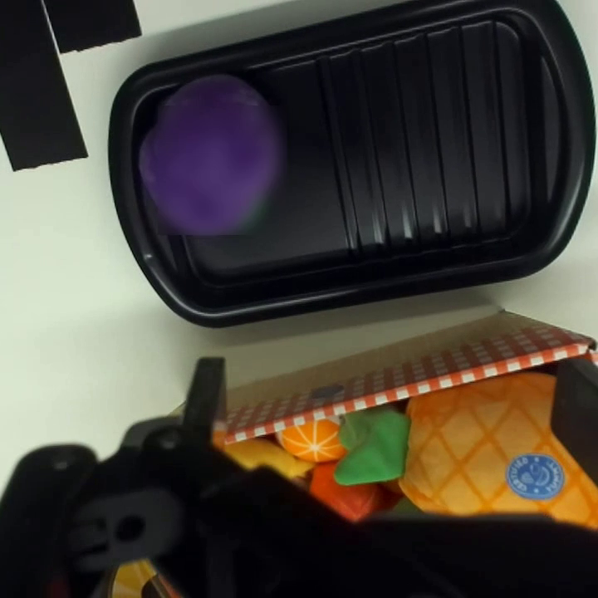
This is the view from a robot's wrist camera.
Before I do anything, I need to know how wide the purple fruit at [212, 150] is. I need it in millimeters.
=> Probably around 66 millimeters.
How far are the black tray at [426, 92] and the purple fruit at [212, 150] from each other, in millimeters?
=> About 127 millimeters, straight-line.
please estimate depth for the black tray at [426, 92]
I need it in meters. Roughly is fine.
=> About 0.33 meters from the camera.
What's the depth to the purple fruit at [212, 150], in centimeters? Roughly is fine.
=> Depth: 29 centimeters.
